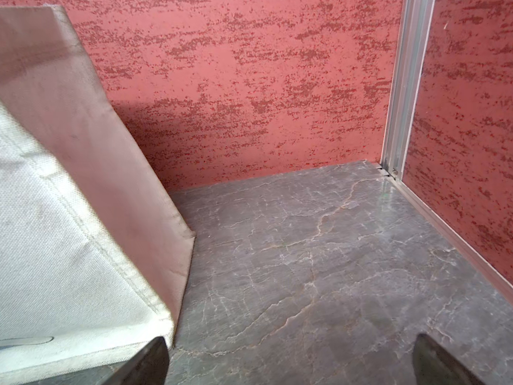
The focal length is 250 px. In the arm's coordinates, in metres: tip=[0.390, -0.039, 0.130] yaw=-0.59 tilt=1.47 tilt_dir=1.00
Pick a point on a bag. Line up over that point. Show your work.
Bag: pixel (12, 223)
Going straight down, the gripper lands: below the image
Offset right in the image ≈ -0.148 m
Offset up in the image ≈ 0.056 m
Image right, in the arm's axes = (cos(yaw), sin(yaw)) = (cos(-0.59), sin(-0.59)) = (0.831, -0.556)
Image up, in the arm's axes = (-sin(yaw), cos(yaw)) = (0.556, 0.831)
Move = offset right × image right + offset up × image up = -0.148 × (0.831, -0.556) + 0.056 × (0.556, 0.831) = (-0.092, 0.129) m
Goal = tip + move = (0.390, -0.039) + (-0.092, 0.129) = (0.298, 0.090) m
Length of the move = √((-0.092)² + 0.129²) = 0.158 m
Already lined up (within 0.02 m)? 0.158 ≥ 0.02, so no
